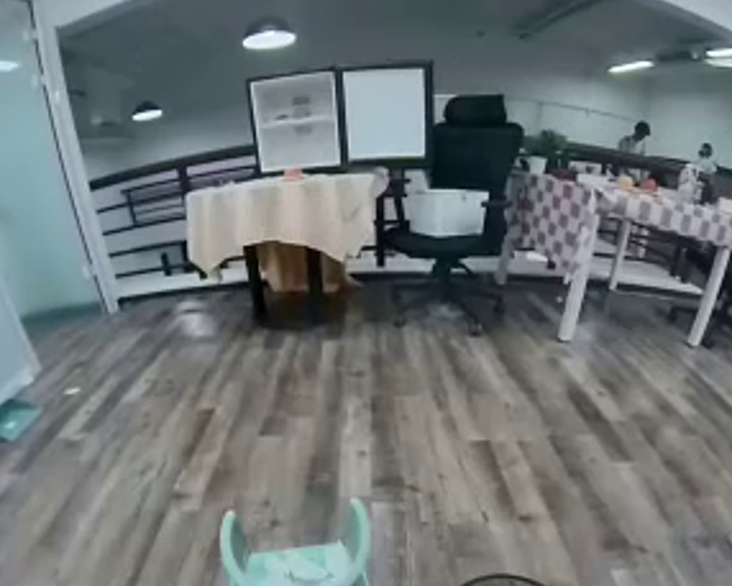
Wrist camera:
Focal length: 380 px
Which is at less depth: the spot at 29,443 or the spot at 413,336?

the spot at 29,443

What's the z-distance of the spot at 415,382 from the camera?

1.544m

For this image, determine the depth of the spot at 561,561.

0.752m

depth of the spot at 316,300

2.154m

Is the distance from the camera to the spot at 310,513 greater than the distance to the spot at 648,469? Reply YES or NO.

NO

